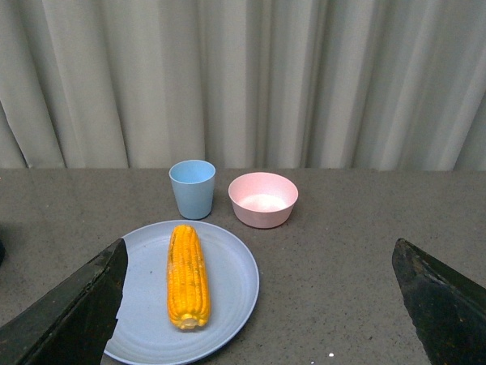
For the hand to aim right at the corn, up or down according to its camera?
Answer: Down.
How far forward of the tool tip is the cup, along the tool axis, in m?
Answer: Around 0.361 m to go.
Along the approach direction, how far is the corn past the fingertips, in m?
Answer: About 0.197 m.
Tell me the sideways distance I'd have to cover to line up with the cup. [m]
Answer: Best guess: 0.065 m left.
How far do the fingertips need to slide left or right to match up with the corn, in m?
Answer: 0.055 m left.
